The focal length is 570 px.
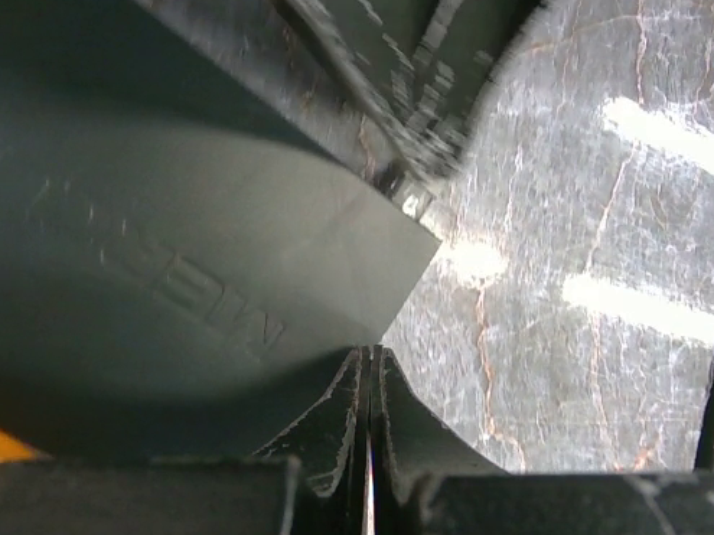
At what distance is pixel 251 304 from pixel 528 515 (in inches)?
4.72

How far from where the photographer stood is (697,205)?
22.4cm

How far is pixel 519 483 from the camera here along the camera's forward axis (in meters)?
0.032

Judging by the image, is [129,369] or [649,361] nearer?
[129,369]

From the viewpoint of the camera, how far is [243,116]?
0.476 ft

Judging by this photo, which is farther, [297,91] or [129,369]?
[297,91]

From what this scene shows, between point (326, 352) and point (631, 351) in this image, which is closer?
point (326, 352)

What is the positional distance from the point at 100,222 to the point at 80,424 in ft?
0.159

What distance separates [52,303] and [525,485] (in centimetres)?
12.8

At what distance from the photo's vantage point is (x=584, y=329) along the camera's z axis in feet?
0.678

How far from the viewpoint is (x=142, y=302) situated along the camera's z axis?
0.138 meters

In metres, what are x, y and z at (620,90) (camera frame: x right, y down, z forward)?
(0.100, -0.067, 0.213)

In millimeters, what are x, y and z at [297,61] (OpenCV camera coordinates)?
(-18, -63, 175)

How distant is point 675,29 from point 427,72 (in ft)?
0.506

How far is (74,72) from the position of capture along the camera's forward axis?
13.4 cm

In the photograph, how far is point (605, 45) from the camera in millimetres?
211

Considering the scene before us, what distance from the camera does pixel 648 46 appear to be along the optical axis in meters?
0.217

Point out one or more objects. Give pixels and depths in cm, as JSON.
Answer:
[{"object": "switch", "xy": [153, 232], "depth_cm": 13.9}]
